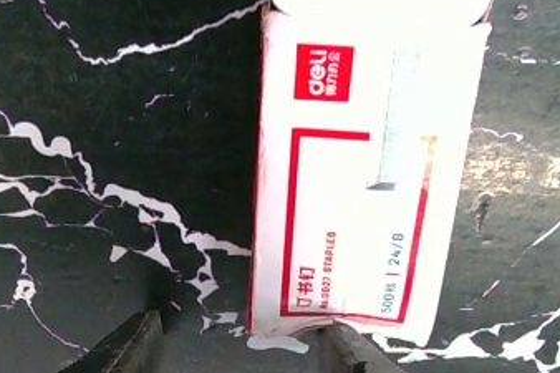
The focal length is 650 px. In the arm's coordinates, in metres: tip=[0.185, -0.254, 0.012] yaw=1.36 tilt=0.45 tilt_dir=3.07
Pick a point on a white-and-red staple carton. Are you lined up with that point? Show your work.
White-and-red staple carton: pixel (378, 141)
Spot straight below the gripper: (238, 321)
Offset right in the image ≈ 0.027 m
Offset up in the image ≈ 0.048 m
Image right, in the arm's axes = (cos(yaw), sin(yaw)) = (cos(1.36), sin(1.36)) = (0.209, 0.978)
Image up, in the arm's axes = (-sin(yaw), cos(yaw)) = (-0.978, 0.209)
Move = offset right * image right + offset up * image up = 0.027 * (0.209, 0.978) + 0.048 * (-0.978, 0.209) = (-0.041, 0.036) m
New position = tip + move = (0.185, -0.254) + (-0.041, 0.036) = (0.144, -0.218) m
Length of the move = sqrt((-0.041)^2 + 0.036^2) = 0.055 m
Lined up (within 0.02 m)? 0.055 >= 0.02, so no
